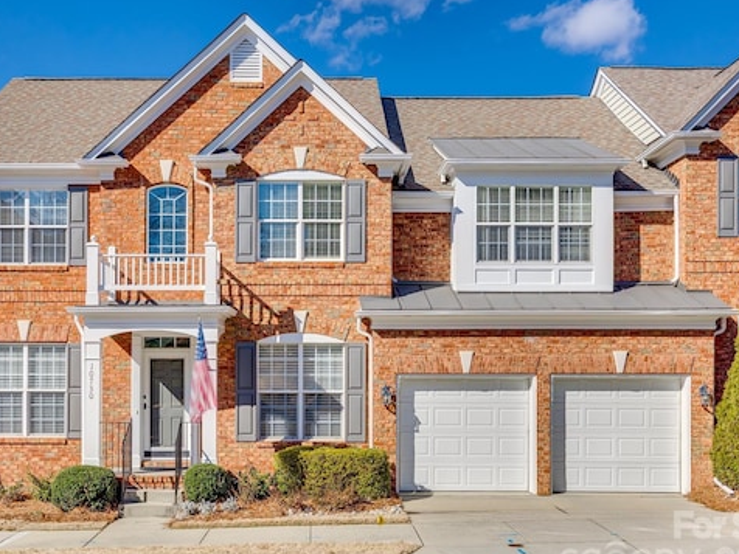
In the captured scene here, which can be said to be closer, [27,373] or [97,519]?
[97,519]

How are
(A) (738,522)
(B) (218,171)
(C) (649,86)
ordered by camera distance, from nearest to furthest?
(A) (738,522), (B) (218,171), (C) (649,86)

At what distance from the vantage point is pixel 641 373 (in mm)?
14678

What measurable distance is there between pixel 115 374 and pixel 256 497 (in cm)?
383

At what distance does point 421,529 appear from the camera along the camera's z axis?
1174 centimetres

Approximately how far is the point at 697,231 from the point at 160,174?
1078cm

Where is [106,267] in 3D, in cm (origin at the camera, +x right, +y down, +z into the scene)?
(-502, -18, 1440)

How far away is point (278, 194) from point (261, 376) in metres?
3.58

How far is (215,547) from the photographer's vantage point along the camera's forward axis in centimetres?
1059

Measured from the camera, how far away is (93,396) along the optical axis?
14.4 m

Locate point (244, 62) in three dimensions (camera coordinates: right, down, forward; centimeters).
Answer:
(-259, -444, 1573)

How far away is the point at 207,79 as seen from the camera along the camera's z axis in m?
15.6

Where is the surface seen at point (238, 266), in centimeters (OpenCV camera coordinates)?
(-257, -21, 1489)

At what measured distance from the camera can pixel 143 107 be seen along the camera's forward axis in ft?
49.2

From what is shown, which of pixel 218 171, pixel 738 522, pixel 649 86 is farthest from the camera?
pixel 649 86

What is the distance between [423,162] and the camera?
55.1 ft

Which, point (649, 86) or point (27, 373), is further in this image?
point (649, 86)

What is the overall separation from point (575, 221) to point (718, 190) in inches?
112

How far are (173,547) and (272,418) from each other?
4454 mm

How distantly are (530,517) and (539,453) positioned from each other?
2.08 m

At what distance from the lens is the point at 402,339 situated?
1455 centimetres

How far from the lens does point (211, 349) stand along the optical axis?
46.5 ft
